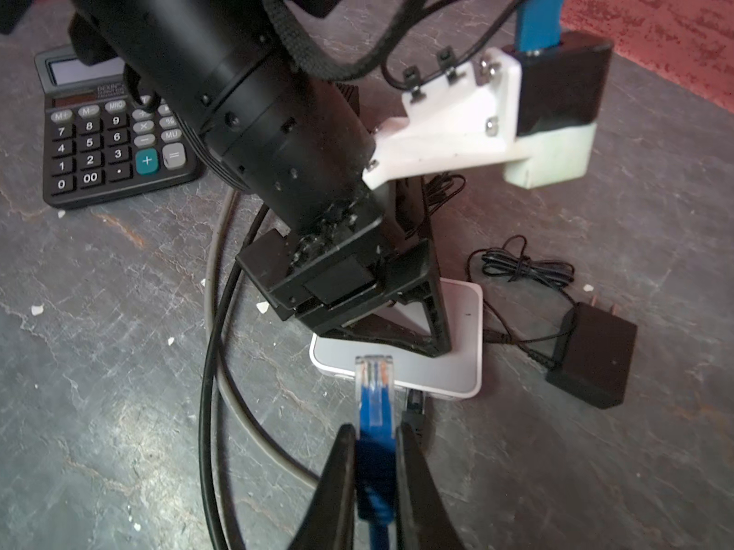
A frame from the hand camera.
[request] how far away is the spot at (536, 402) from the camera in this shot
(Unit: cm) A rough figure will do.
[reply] 20
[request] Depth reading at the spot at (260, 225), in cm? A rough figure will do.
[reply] 25
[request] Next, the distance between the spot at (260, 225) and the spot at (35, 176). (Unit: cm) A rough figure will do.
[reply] 21
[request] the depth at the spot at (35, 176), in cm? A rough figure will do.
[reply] 27
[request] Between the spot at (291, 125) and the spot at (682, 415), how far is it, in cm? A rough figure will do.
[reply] 28
